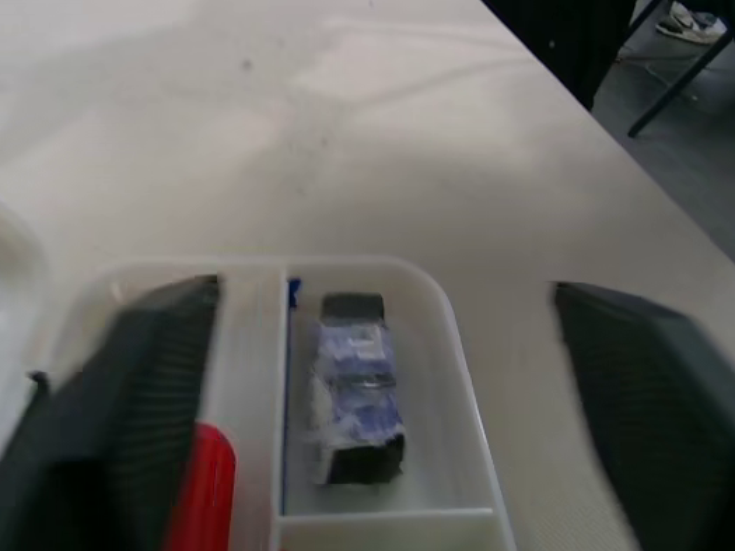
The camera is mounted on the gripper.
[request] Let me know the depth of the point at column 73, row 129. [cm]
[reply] 20.0 cm
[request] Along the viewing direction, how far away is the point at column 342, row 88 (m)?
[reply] 0.238 m
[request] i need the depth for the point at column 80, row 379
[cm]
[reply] 6.5 cm
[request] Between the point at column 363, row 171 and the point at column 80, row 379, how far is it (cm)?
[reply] 14.6 cm
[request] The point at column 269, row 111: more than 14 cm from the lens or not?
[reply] yes
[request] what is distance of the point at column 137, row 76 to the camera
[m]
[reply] 0.232 m
